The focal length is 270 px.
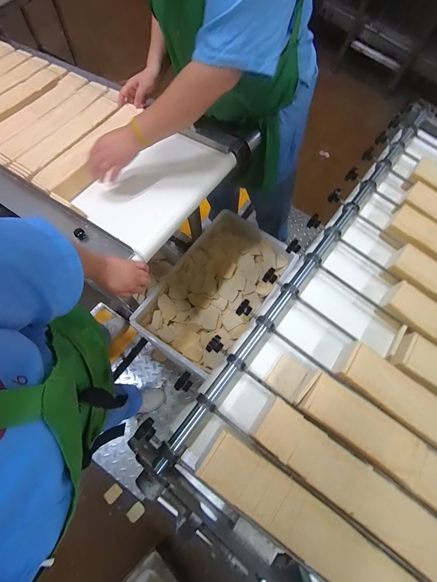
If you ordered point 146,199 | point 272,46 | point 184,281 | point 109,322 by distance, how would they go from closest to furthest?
point 272,46
point 146,199
point 184,281
point 109,322

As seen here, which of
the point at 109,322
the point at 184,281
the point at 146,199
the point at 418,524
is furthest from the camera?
the point at 109,322

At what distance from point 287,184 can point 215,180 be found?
1.252 ft

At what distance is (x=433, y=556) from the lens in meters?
0.38

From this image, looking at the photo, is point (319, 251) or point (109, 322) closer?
point (319, 251)

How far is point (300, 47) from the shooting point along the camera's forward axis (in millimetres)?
642

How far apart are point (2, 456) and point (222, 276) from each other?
0.94m

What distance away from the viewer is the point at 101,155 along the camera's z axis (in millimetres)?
609

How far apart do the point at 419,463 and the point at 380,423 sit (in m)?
0.08

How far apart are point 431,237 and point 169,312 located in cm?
84.7

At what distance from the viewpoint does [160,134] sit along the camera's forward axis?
607 mm

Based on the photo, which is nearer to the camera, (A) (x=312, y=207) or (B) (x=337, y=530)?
(B) (x=337, y=530)

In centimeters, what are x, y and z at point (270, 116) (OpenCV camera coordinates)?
(14.4, -49.0, 74.7)

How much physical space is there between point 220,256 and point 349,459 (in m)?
0.83

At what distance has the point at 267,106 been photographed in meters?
0.72

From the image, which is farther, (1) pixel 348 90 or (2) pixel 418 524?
(1) pixel 348 90

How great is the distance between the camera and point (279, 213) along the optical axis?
1.14 m

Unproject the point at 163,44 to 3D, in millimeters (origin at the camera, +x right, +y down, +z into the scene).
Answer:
(-152, -679, 735)

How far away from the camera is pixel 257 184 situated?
0.99 meters

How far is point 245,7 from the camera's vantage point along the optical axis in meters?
0.45

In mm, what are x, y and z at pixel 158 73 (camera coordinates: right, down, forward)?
(-172, -629, 771)

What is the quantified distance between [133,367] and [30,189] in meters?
0.91

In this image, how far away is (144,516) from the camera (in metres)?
1.29
